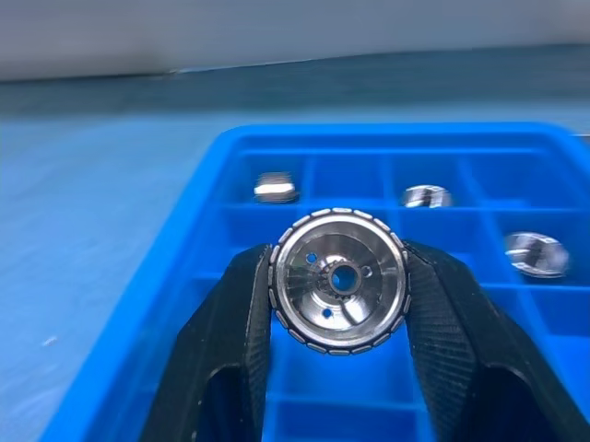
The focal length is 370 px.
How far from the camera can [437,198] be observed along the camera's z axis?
20.7 centimetres

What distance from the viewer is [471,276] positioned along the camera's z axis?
0.242ft

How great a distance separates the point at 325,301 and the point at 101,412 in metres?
0.080

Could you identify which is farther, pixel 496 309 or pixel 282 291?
pixel 282 291

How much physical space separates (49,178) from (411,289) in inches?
13.62

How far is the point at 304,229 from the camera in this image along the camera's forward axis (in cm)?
9.8

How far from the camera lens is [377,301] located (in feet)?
0.305

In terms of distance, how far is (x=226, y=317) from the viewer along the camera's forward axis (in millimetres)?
68

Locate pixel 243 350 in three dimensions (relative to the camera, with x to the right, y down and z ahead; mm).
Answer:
(-9, 22, 62)

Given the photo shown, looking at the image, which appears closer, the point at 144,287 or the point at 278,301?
the point at 278,301

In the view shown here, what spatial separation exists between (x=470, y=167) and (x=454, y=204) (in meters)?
0.025

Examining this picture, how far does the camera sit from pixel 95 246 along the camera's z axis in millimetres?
249

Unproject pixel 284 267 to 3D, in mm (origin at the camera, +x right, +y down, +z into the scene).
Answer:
(-3, 12, 96)

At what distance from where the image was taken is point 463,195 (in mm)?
208

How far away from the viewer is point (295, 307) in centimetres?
9.6

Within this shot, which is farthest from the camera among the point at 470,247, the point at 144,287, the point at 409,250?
the point at 470,247

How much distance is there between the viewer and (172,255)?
0.507ft

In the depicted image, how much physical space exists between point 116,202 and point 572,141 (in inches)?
12.23

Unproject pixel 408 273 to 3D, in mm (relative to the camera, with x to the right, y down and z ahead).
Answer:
(29, 13, 91)

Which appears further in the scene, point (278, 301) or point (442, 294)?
point (278, 301)

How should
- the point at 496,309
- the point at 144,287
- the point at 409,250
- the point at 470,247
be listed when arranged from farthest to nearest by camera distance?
the point at 470,247 > the point at 144,287 > the point at 409,250 > the point at 496,309

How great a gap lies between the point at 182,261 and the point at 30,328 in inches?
4.71

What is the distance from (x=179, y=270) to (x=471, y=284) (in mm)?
121
